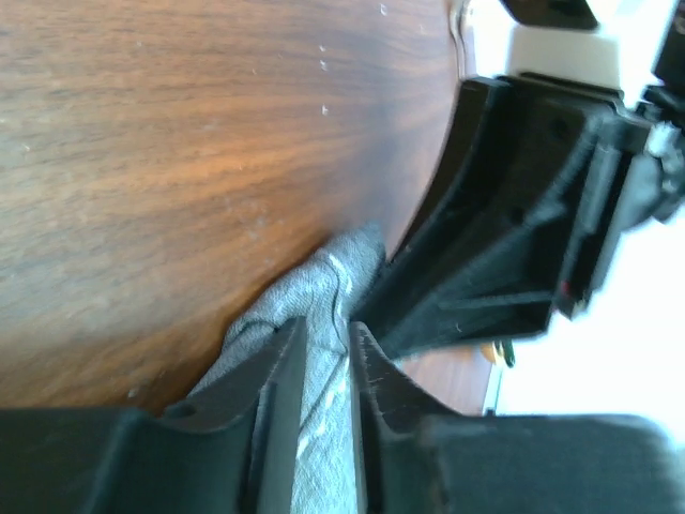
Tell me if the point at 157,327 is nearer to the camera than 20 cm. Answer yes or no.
yes
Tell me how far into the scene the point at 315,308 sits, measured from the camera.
15.6 cm
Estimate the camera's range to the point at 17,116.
7.9 cm
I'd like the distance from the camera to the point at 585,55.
15.0 cm
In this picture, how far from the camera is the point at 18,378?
7.9 cm
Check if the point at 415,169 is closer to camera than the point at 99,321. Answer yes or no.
no
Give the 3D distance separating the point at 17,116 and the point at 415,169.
25.2 cm
